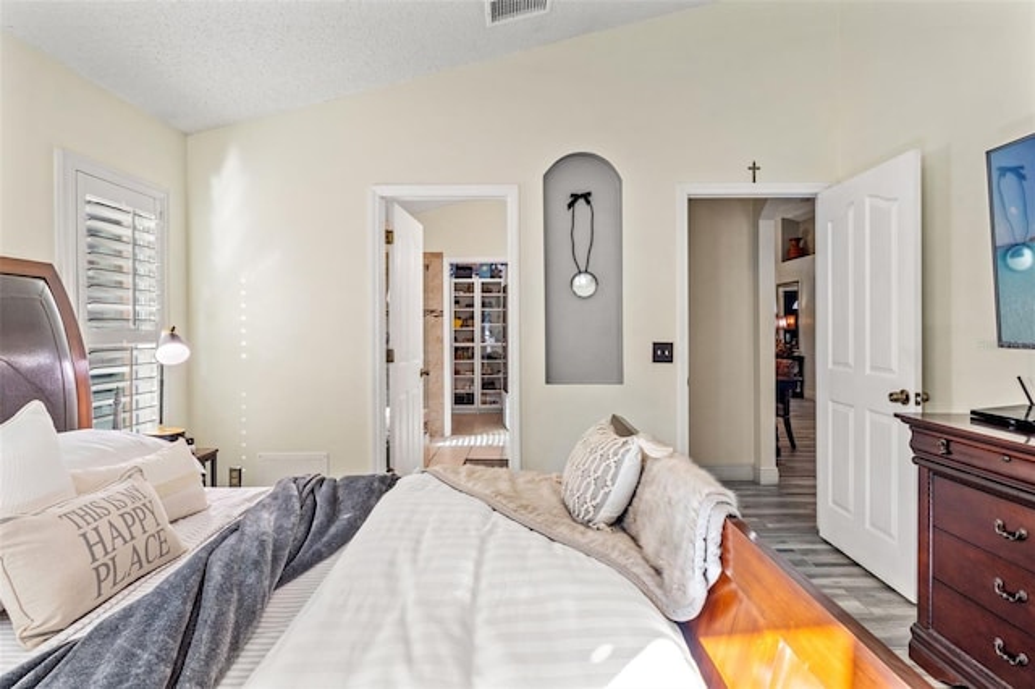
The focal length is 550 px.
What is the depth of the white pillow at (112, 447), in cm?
193.8
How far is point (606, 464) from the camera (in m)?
1.760
